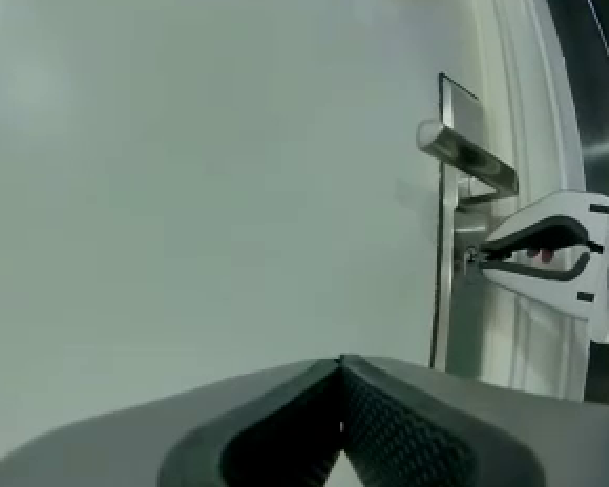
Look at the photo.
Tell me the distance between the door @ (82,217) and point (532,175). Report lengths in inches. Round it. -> Somewhere around 16 in.
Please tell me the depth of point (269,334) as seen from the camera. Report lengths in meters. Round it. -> Looks like 0.20 m.
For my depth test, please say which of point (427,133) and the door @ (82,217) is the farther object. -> Point (427,133).
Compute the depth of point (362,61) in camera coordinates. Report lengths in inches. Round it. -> About 10 in from the camera.
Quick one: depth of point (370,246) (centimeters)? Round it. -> Around 24 cm.
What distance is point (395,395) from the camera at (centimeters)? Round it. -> The camera is 8 cm from point (395,395).
